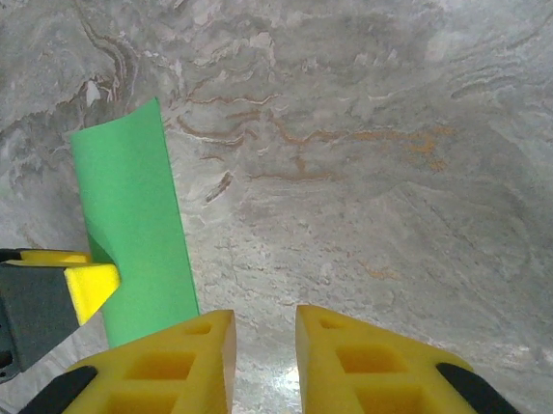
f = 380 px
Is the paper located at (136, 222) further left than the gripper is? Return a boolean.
true
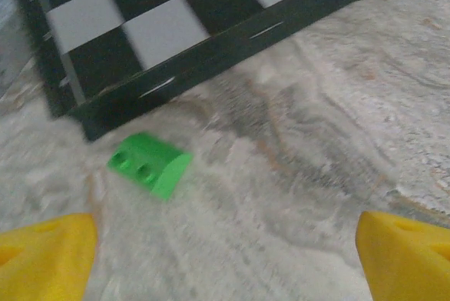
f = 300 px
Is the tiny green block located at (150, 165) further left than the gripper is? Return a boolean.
true
